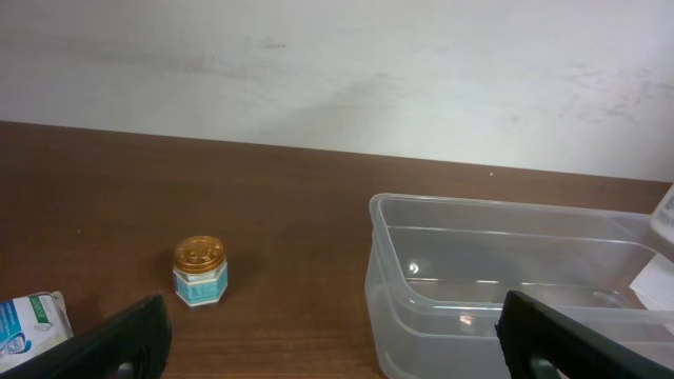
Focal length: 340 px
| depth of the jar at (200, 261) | 27.6 centimeters |
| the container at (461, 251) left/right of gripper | right |
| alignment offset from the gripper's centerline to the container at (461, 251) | right by 12.7 centimeters, down by 13.8 centimeters |
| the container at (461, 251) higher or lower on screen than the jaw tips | higher |
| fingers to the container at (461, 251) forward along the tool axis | 21.7 centimeters |
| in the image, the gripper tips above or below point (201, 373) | above |
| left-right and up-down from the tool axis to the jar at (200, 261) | left by 11.1 centimeters, down by 10.1 centimeters |
